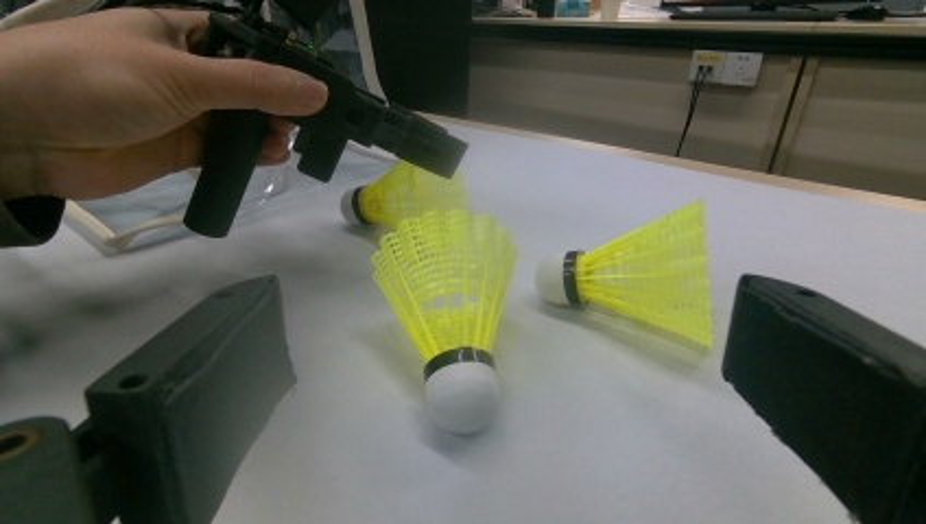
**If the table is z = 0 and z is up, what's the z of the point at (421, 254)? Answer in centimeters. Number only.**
4.7

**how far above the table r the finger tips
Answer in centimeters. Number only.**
7.8

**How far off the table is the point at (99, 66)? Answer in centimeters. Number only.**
11.7

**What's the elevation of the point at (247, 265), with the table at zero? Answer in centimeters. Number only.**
0.0

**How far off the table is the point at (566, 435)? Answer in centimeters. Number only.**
0.0

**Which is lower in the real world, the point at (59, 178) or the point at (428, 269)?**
point at (428, 269)

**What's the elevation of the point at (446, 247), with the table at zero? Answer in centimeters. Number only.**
5.0

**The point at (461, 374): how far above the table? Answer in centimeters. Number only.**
2.6

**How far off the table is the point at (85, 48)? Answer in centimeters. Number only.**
12.3

